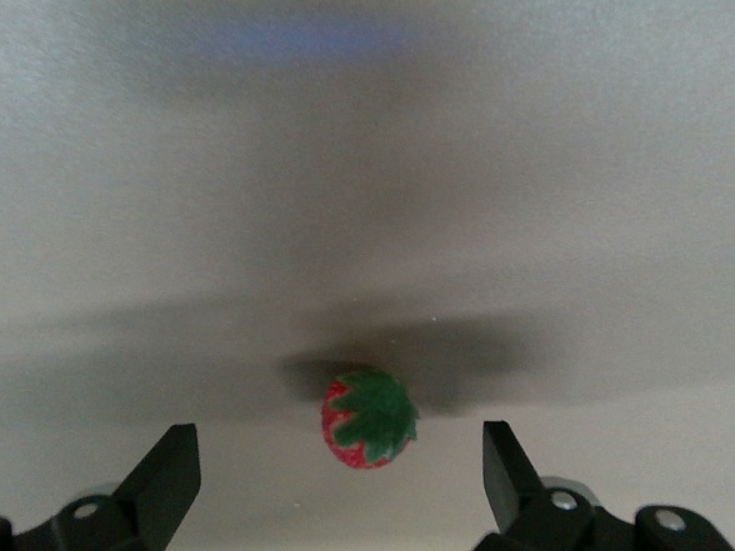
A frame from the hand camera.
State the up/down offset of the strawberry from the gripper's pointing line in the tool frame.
Up by 0.008 metres.
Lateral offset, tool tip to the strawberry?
Right by 0.010 metres.
